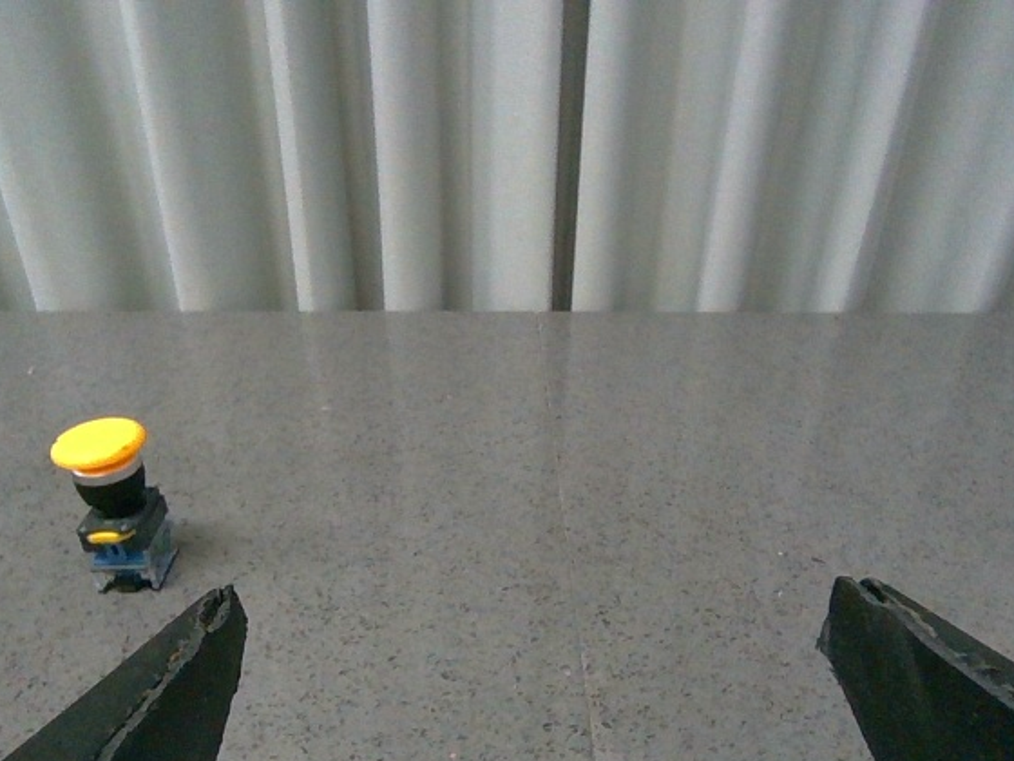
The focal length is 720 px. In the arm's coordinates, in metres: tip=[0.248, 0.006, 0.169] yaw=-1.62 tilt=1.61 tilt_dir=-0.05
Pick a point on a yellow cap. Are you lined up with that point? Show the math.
Yellow cap: at (102, 444)
Going straight down, the gripper lands: below the image
Gap right in the image ≈ -0.167 m
Gap up in the image ≈ 0.201 m
Image right, in the arm's axes = (cos(yaw), sin(yaw)) = (cos(-1.62), sin(-1.62)) = (-0.049, -0.999)
Image up, in the arm's axes = (-sin(yaw), cos(yaw)) = (0.999, -0.049)
Move = gap right * image right + gap up * image up = -0.167 * (-0.049, -0.999) + 0.201 * (0.999, -0.049) = (0.209, 0.157) m
New position = tip + move = (0.248, 0.006) + (0.209, 0.157) = (0.457, 0.163) m
Length of the move = sqrt(0.209^2 + 0.157^2) = 0.261 m
Lined up (within 0.02 m)? 0.261 >= 0.02, so no
